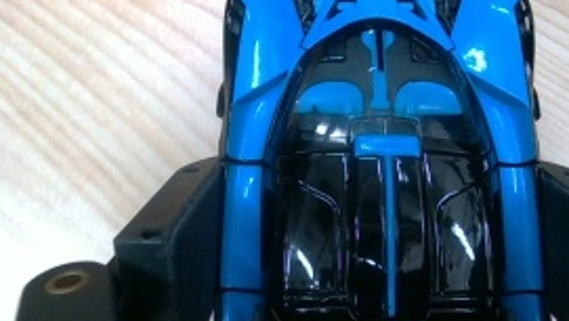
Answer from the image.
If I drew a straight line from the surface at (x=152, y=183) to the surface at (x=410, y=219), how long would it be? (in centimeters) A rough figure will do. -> 10
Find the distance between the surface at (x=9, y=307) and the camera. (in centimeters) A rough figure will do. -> 14
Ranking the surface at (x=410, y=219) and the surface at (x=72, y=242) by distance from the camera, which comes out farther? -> surface at (x=72, y=242)
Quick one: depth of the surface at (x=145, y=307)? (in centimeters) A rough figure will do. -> 7
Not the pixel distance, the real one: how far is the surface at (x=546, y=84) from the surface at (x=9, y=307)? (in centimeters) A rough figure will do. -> 20
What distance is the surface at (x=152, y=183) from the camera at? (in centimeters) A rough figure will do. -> 16
